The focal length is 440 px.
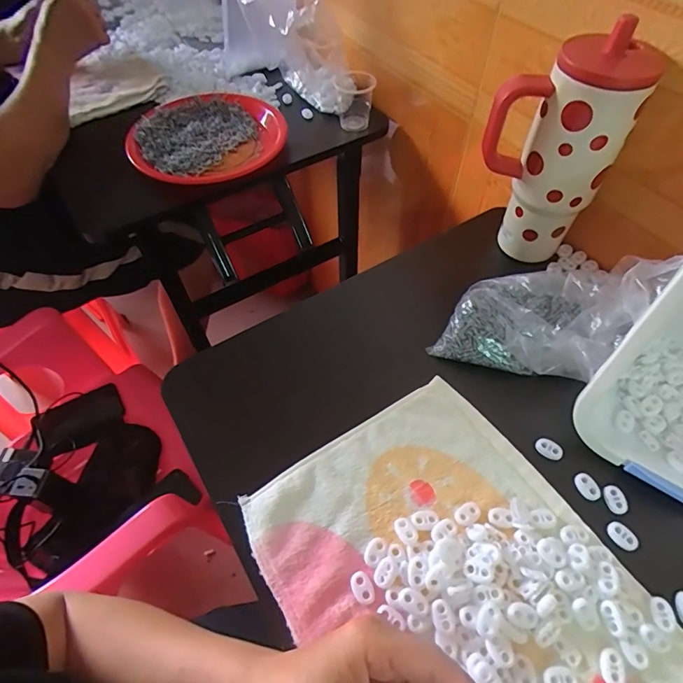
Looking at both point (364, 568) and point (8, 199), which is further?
point (8, 199)

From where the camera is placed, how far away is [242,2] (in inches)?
25.13

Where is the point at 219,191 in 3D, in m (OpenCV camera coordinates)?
(-0.179, -0.220, 0.641)

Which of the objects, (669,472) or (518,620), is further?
(669,472)

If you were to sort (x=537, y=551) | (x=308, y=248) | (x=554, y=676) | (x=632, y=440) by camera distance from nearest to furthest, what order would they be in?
(x=554, y=676), (x=537, y=551), (x=632, y=440), (x=308, y=248)

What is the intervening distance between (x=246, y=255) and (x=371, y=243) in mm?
458

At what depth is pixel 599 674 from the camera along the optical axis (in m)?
0.30

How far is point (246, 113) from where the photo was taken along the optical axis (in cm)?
73.9

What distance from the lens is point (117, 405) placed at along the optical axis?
950 mm

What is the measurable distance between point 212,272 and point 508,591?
971 mm

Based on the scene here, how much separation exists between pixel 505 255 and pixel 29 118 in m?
0.70

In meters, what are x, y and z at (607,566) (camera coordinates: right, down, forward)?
(0.200, 0.169, 0.329)

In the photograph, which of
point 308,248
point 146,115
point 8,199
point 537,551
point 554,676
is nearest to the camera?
point 554,676

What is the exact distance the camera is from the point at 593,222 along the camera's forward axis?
0.55 m

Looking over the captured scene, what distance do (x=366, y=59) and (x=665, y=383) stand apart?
2.353 feet

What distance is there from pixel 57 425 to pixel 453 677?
91.4cm

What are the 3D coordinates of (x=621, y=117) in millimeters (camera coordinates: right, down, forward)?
(244, -195, 382)

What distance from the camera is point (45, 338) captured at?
0.87 meters

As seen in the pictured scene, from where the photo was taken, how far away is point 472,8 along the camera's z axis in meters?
0.53

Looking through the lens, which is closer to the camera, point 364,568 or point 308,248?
point 364,568

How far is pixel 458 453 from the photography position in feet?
1.28

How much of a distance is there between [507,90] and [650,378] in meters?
0.30

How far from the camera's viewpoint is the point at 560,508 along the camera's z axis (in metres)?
0.36
